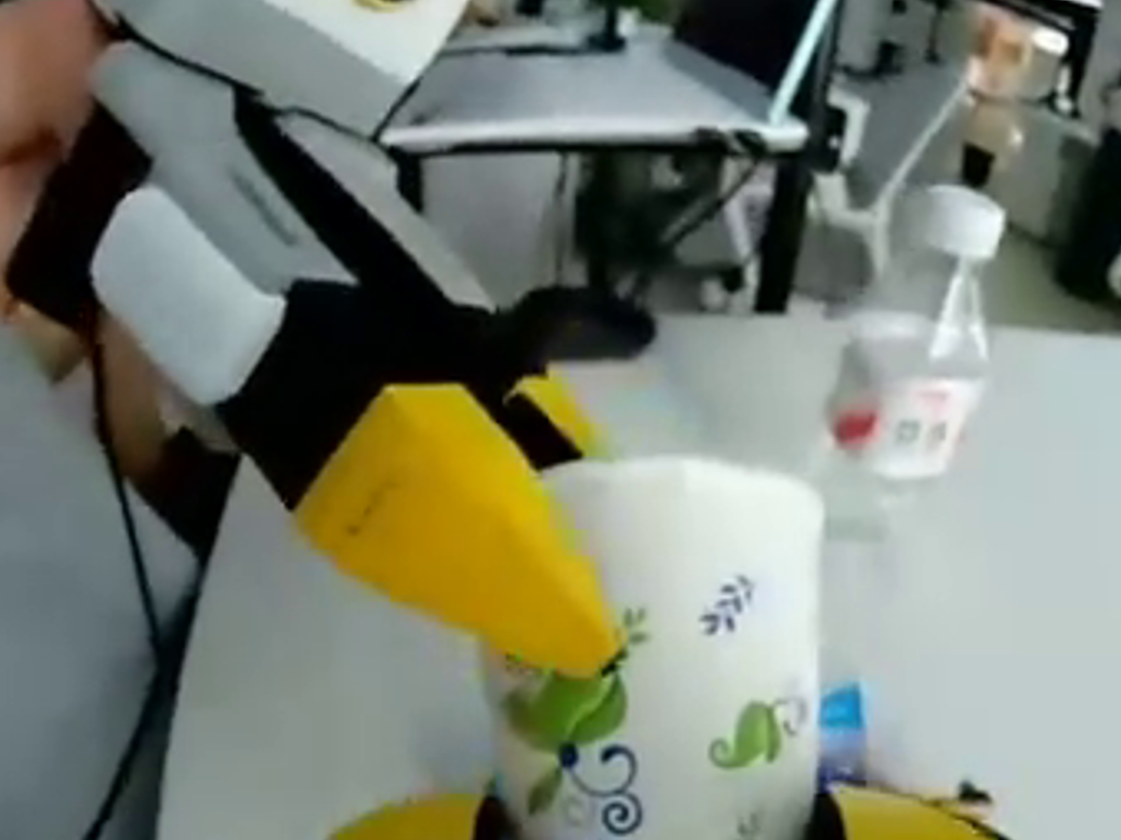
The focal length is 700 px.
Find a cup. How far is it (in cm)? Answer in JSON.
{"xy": [656, 782], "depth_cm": 9.4}
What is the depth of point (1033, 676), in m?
0.275
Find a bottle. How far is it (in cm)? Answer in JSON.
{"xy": [914, 362], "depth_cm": 24.5}
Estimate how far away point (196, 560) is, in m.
0.287
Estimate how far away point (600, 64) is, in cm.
57.9
